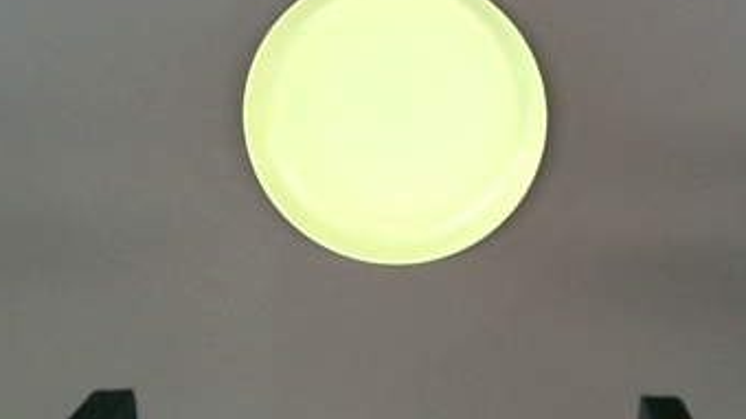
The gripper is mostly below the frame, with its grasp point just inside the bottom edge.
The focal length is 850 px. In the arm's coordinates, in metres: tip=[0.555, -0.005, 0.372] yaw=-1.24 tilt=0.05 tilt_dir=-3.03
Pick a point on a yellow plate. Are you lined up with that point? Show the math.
Yellow plate: at (396, 88)
Going straight down, the gripper lands at: (436, 107)
Gap right in the image ≈ -0.026 m
Gap up in the image ≈ 0.012 m
Image right, in the arm's axes = (cos(yaw), sin(yaw)) = (cos(-1.24), sin(-1.24)) = (0.325, -0.946)
Image up, in the arm's axes = (-sin(yaw), cos(yaw)) = (0.946, 0.325)
Move = gap right · image right + gap up · image up = -0.026 · (0.325, -0.946) + 0.012 · (0.946, 0.325) = (0.003, 0.028) m
Target = tip + move = (0.555, -0.005) + (0.003, 0.028) = (0.558, 0.023) m
Length of the move = √(0.003² + 0.028²) = 0.028 m
Lined up (within 0.02 m)? 0.028 ≥ 0.02, so no
